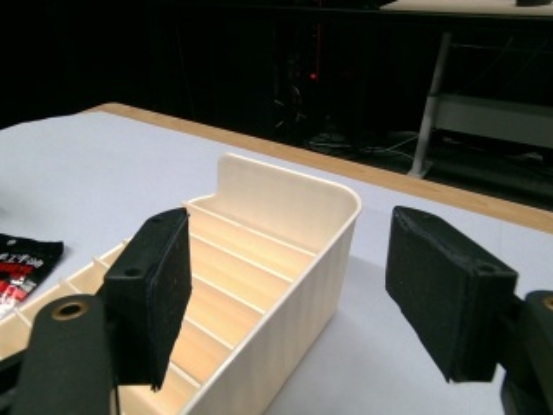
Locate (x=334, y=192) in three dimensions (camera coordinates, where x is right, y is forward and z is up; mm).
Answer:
(38, 249, 10)

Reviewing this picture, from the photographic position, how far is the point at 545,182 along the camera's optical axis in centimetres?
174.4

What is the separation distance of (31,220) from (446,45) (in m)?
1.53

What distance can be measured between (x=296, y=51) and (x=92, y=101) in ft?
3.52

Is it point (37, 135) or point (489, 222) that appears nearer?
point (489, 222)

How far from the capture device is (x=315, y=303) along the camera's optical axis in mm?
212

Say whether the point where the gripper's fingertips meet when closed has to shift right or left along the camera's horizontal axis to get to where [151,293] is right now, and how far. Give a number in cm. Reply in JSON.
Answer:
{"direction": "left", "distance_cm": 2.6}

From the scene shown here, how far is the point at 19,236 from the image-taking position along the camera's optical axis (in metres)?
0.35

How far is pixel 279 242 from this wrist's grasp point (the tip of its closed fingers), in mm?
141

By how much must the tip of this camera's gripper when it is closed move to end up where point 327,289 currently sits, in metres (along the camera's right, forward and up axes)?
(0.027, 0.110, -0.042)

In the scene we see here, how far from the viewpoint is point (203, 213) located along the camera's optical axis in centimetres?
27.9

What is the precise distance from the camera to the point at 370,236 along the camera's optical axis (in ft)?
1.17

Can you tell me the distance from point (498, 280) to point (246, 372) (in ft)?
0.38

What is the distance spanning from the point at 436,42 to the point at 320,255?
1939 millimetres

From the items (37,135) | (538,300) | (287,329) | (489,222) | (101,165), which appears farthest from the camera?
(37,135)

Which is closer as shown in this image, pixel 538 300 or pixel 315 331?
pixel 538 300

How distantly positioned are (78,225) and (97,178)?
9.6cm

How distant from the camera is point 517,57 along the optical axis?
1652 mm

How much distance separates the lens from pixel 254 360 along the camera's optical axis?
16.1cm

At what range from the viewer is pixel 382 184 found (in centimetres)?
45.9

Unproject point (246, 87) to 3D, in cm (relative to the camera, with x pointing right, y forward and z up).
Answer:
(-13.4, 164.6, 52.8)

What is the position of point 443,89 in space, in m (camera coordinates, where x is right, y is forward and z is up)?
(0.676, 1.558, 0.482)

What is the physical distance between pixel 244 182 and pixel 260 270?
3.24 inches

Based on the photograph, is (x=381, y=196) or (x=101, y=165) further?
(x=101, y=165)

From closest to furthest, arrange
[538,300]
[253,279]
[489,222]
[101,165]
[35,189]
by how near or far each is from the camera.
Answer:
[538,300]
[253,279]
[489,222]
[35,189]
[101,165]

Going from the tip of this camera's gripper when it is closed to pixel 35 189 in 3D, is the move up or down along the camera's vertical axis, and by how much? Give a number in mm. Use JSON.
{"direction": "up", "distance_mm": 28}

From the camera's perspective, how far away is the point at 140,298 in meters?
0.07
